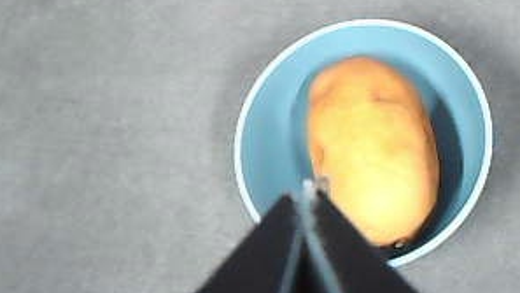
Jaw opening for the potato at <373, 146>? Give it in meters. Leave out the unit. 0.058
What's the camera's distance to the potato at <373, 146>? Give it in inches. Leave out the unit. 13.7
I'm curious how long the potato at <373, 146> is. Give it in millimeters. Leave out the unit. 92
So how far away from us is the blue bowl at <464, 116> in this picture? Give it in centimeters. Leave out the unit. 37.1
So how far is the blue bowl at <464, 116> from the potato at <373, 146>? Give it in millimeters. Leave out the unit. 51
